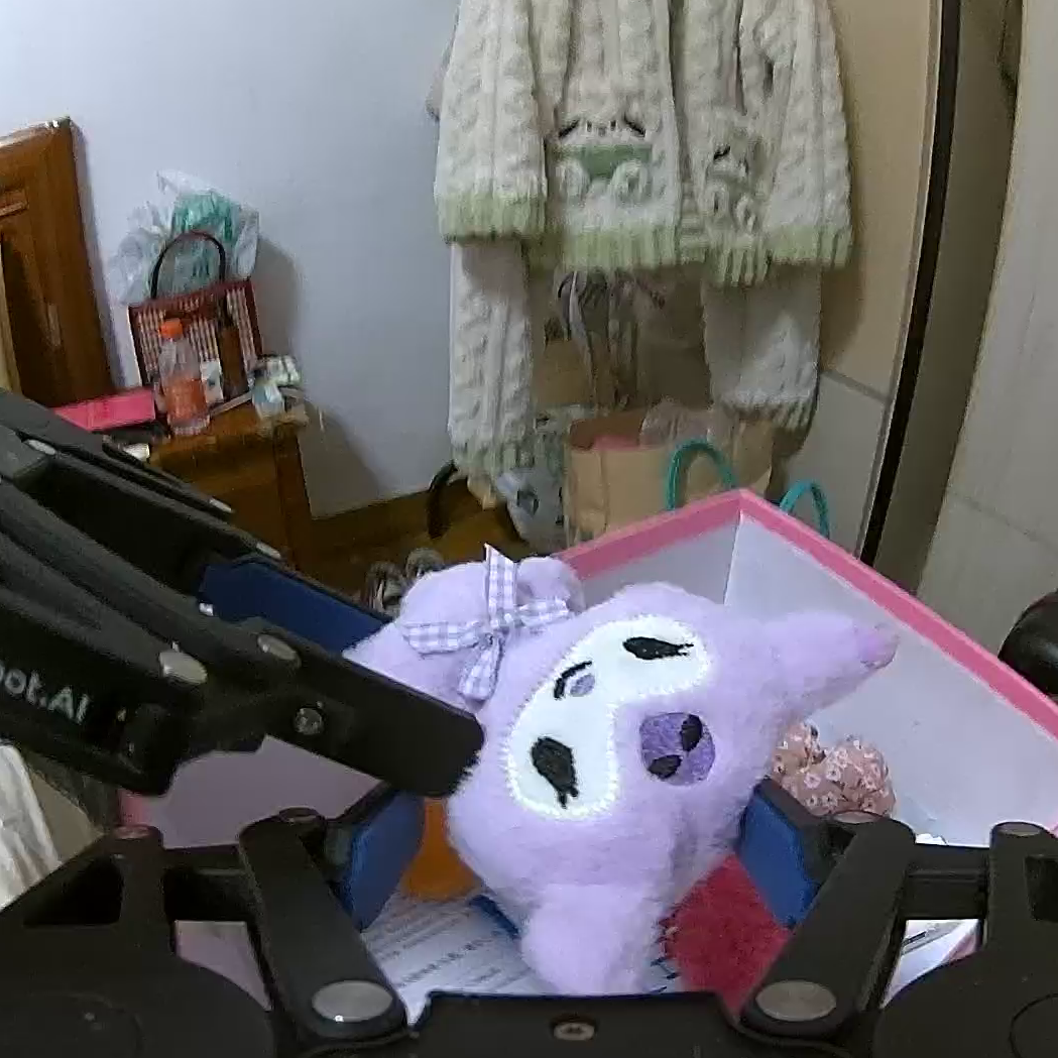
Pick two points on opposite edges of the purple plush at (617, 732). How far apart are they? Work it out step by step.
Actual size ≈ 5.6 cm
Endpoints: (503, 646), (739, 823)
Size in the image = √((739 - 503)² + (823 - 646)²) = 295 px
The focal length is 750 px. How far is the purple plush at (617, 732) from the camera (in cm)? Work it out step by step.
Depth = focal length · actual size / size in the image = 750 · 5.6 / 295 = 14.2 cm
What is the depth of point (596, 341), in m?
1.443
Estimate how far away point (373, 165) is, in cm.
118.0
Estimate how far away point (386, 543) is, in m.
1.672
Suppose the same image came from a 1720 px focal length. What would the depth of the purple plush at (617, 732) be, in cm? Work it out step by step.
Depth = focal length · actual size / size in the image = 1720 · 5.6 / 295 = 32.7 cm
